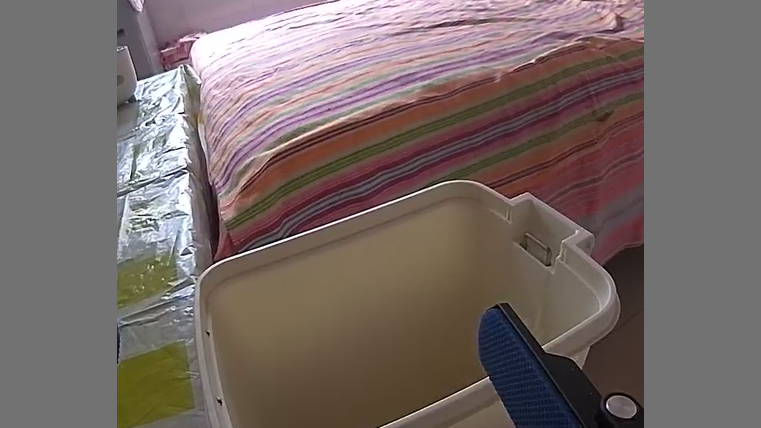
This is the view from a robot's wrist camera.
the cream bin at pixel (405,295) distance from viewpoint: 344 mm
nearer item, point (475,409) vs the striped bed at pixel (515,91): point (475,409)
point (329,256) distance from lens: 311 mm
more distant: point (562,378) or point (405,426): point (405,426)
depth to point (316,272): 310 mm
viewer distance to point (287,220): 449 mm
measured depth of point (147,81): 996 mm
